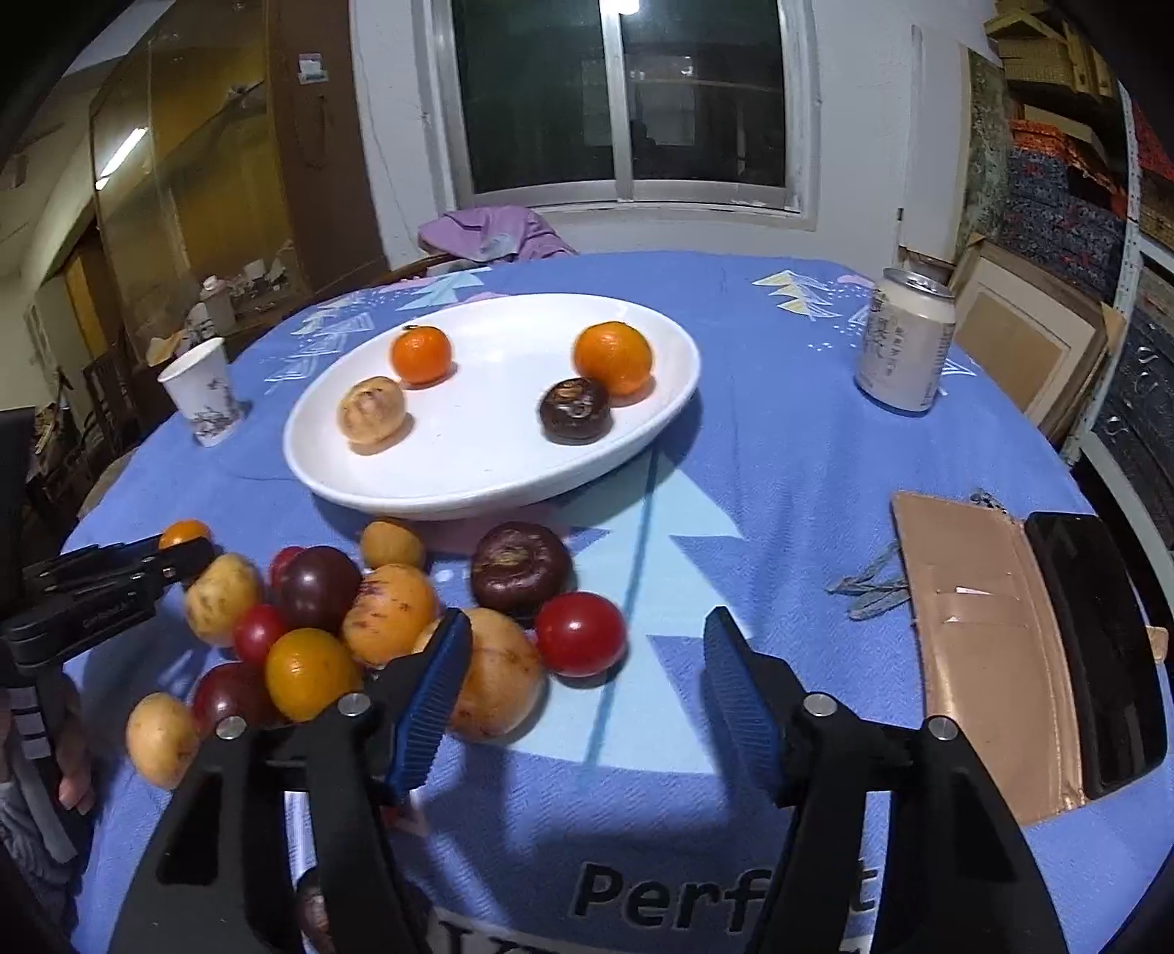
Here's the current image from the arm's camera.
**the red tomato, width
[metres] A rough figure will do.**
0.03

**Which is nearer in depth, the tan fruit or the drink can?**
tan fruit

